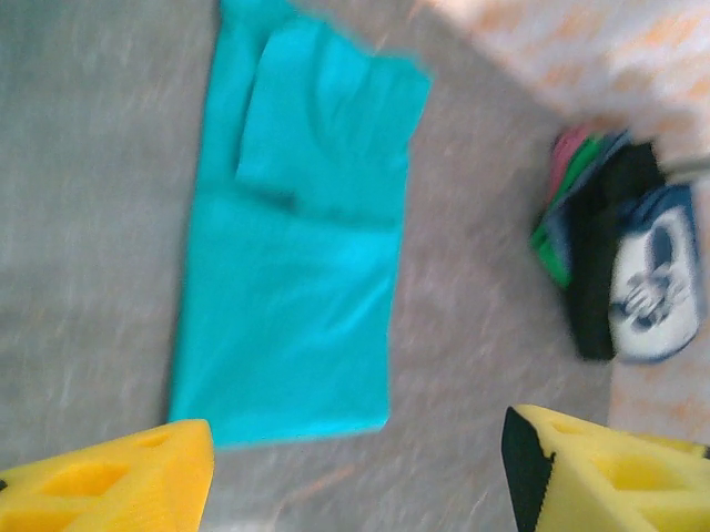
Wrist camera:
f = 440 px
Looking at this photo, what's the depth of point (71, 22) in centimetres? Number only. 28.7
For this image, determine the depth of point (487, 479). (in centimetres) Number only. 53.3
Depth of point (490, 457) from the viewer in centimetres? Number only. 53.7
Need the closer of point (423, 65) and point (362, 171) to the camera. point (362, 171)
